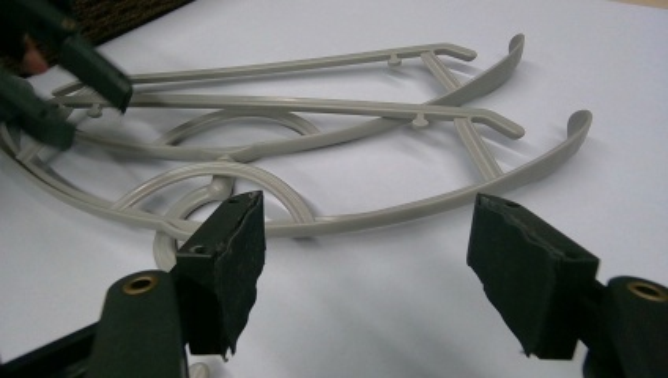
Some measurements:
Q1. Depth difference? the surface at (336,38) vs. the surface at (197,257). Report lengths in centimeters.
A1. The surface at (336,38) sits 25.6cm further back.

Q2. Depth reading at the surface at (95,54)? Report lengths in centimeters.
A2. I'd say 18.6cm.

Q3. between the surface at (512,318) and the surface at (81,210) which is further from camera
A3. I'd go with the surface at (81,210).

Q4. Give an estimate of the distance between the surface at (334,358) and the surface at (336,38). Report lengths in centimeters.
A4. My estimate is 27.8cm.

